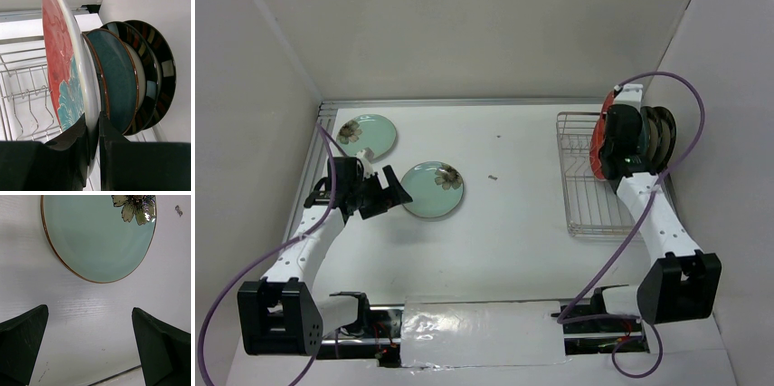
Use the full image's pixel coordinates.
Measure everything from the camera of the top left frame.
Between the speckled teal plate at (x=117, y=80) and the dish rack at (x=6, y=80), the lens is nearest to the speckled teal plate.
Comparing how far the spot at (x=126, y=29) and the spot at (x=96, y=16) are from the camera, the farther is the spot at (x=96, y=16).
Of the spot at (x=10, y=27) and the spot at (x=86, y=102), the one farther from the camera is the spot at (x=10, y=27).
From the speckled teal plate at (x=117, y=80) to the dish rack at (x=6, y=80) it is 0.295 meters.
In this image, the depth of the spot at (x=170, y=19) is roughly 0.304 meters.
